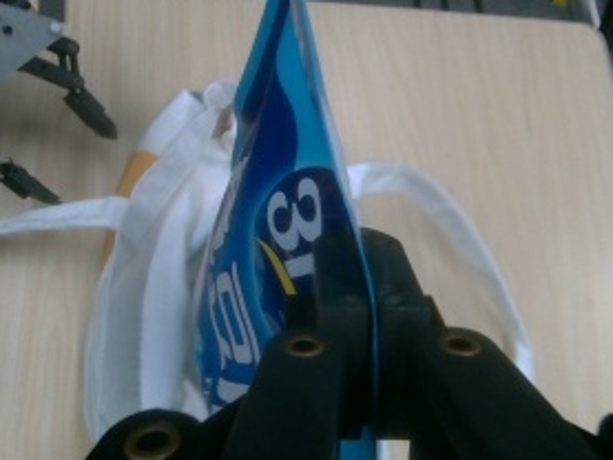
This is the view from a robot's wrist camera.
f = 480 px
Q1. Can you tell how much farther the camera is from the surface at (224, 147) than from the surface at (140, 206)? [inches] Return JSON.
A1. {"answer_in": 2.0}

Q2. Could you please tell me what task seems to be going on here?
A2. Moving a package with a gripper

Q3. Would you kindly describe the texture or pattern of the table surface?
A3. The table has a pale, light wood-grain pattern.

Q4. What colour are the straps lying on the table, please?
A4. White

Q5. Find how much deeper the surface at (580, 259) is than the surface at (147, 239) in this image. [inches] Return JSON.
A5. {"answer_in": 4.2}

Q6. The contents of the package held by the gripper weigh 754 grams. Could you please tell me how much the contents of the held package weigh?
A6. The contents of the held package weigh 754 grams.

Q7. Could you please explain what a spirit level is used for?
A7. A spirit level is used to check whether a surface is perfectly horizontal or vertical.

Q8. Let me know the depth of the bag at (160, 268). [inches] Return JSON.
A8. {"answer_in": 12.6}

